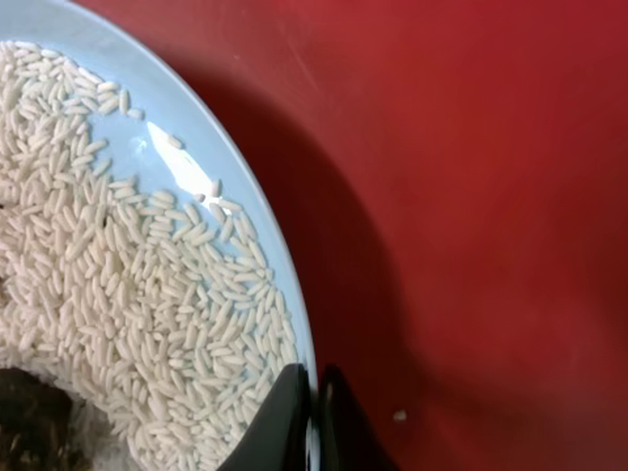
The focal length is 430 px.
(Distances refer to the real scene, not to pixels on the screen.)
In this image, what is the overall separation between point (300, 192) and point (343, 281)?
2.5 cm

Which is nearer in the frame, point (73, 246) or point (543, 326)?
point (543, 326)

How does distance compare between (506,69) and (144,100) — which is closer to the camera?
(506,69)

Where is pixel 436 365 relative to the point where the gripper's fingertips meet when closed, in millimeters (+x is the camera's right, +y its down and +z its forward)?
(32, -1, 12)

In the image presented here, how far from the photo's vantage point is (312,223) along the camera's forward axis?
110 mm

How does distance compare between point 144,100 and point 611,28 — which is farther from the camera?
point 144,100

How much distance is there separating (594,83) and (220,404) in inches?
4.73

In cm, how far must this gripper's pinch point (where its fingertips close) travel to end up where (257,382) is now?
2.2

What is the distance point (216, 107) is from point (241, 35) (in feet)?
0.063

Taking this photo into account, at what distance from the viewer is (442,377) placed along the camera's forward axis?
0.107 meters

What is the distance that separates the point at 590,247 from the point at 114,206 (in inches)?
4.88

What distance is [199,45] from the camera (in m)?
0.111

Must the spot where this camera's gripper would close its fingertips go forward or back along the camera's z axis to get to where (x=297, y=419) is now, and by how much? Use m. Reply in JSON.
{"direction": "back", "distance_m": 0.026}

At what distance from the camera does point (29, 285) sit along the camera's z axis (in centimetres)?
12.6

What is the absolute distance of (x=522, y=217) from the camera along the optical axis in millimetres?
99

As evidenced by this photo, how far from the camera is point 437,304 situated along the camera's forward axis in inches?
4.15

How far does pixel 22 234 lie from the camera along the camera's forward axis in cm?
12.7

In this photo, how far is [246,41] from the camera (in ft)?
0.355

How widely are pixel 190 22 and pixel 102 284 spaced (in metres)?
0.076

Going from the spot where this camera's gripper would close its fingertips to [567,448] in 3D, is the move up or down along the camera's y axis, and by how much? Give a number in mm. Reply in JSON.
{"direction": "down", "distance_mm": 18}

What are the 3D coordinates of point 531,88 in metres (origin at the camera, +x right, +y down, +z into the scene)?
(0.050, -0.034, 0.096)

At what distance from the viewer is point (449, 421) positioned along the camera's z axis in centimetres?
10.8

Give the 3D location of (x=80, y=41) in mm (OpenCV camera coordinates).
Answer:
(-64, -53, 116)

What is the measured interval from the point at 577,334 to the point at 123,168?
0.127 meters

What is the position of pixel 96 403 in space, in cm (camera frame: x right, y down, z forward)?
(-6.3, 4.8, 12.1)
